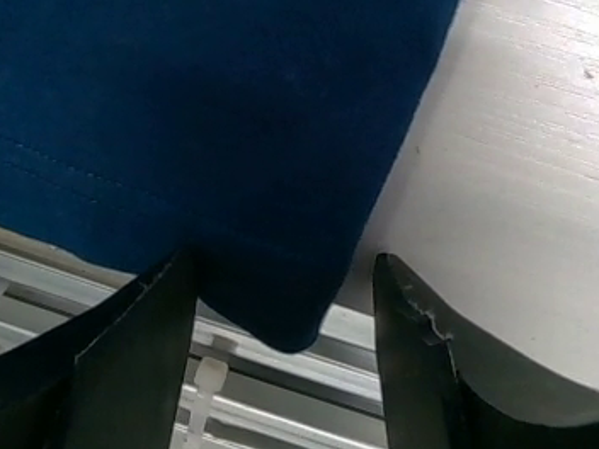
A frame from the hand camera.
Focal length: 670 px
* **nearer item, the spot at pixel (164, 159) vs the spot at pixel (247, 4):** The spot at pixel (247, 4)
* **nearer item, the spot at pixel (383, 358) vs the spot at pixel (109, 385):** The spot at pixel (109, 385)
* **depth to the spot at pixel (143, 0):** 121 mm
